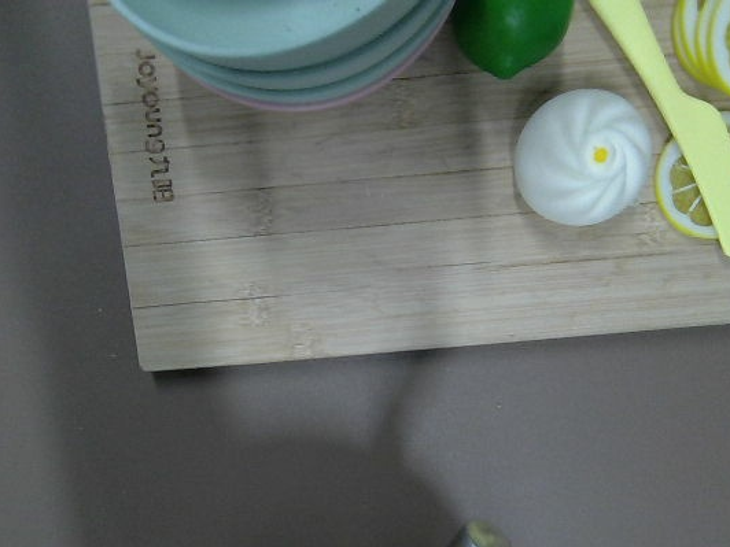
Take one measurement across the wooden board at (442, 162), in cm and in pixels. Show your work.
Physical size ≈ 14.6 cm
Endpoints: (433, 42), (456, 346)
Apparent size = √((456 - 433)² + (346 - 42)²) = 305 px
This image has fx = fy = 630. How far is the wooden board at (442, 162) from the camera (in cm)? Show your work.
Distance = focal length × physical size / apparent size = 630 × 14.6 / 305 = 30.2 cm
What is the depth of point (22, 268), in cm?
33.3
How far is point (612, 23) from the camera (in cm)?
28.8
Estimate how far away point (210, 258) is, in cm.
31.4
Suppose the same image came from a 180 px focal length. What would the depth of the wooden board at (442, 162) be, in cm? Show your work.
Distance = focal length × physical size / apparent size = 180 × 14.6 / 305 = 8.6 cm
